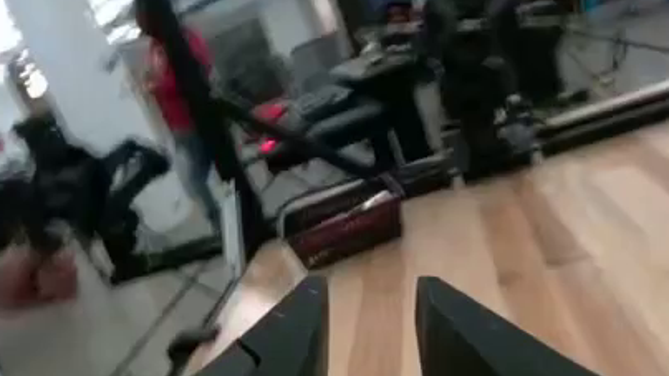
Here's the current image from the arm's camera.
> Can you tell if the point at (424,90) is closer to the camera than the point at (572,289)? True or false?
false
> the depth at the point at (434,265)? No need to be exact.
56 cm
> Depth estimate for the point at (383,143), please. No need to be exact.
125 cm
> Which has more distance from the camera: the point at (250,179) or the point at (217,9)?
the point at (217,9)
